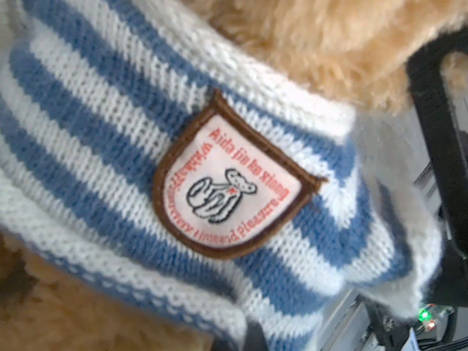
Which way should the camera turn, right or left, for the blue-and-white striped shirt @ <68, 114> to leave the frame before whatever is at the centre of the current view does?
right
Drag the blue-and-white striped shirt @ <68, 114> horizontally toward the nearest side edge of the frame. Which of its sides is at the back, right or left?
right
